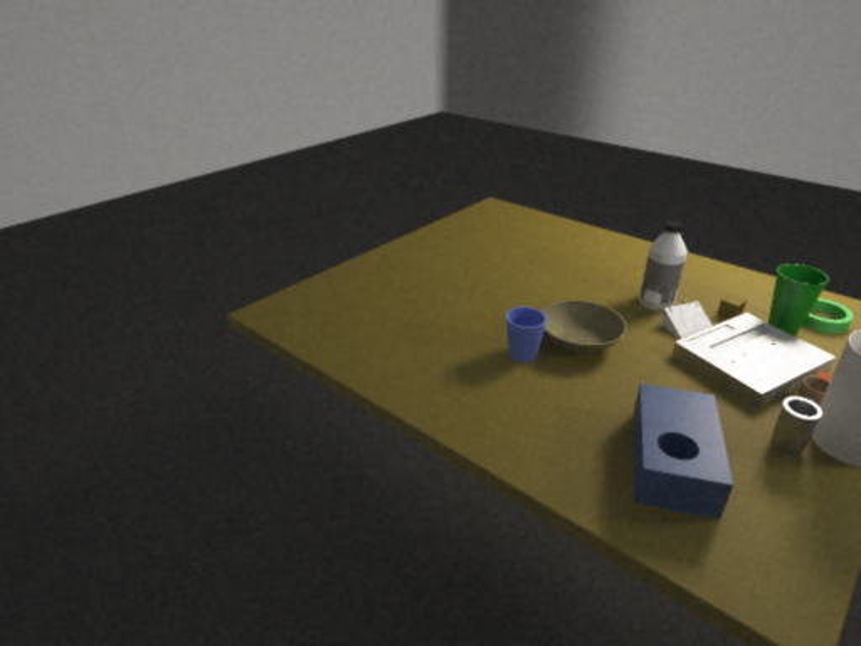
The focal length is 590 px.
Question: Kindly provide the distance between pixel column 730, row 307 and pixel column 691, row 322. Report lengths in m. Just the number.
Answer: 0.10

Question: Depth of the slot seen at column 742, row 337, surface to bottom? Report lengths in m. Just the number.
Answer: 0.01

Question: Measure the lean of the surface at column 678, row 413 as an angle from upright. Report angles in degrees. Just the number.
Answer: 90

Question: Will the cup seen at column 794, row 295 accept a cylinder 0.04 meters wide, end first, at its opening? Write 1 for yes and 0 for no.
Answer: 1

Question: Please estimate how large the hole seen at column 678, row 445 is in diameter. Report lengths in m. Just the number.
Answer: 0.05

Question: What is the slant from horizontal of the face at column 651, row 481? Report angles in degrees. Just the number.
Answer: 90

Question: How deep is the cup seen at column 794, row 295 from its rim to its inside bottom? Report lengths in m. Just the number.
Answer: 0.12

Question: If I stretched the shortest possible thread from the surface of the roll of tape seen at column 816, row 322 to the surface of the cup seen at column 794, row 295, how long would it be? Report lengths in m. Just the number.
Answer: 0.02

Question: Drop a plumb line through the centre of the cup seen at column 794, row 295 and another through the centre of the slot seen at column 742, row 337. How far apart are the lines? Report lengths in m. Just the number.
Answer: 0.14

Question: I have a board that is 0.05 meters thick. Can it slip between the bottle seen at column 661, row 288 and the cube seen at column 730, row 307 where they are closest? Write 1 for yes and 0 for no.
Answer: 1

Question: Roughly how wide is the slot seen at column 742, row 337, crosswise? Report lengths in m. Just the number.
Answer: 0.03

